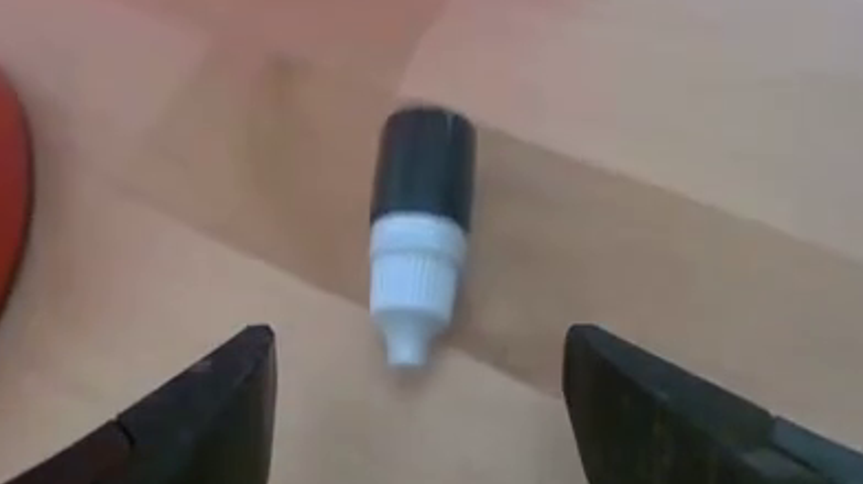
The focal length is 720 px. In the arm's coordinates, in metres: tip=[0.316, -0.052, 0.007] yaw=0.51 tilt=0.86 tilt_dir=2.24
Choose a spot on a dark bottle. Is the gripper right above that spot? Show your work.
Dark bottle: pixel (419, 236)
Going straight down, the gripper lands at: (446, 401)
Offset right in the picture ≈ -0.001 m
Offset up in the picture ≈ 0.025 m
Picture right, in the arm's axes = (cos(yaw), sin(yaw)) = (cos(0.51), sin(0.51)) = (0.873, 0.488)
Picture up, in the arm's axes = (-sin(yaw), cos(yaw)) = (-0.488, 0.873)
Move = offset right × picture right + offset up × picture up = -0.001 × (0.873, 0.488) + 0.025 × (-0.488, 0.873) = (-0.013, 0.021) m
Target = tip + move = (0.316, -0.052) + (-0.013, 0.021) = (0.303, -0.031) m
Length of the move = √((-0.013)² + 0.021²) = 0.025 m
Lined up (within 0.02 m)? 0.025 ≥ 0.02, so no
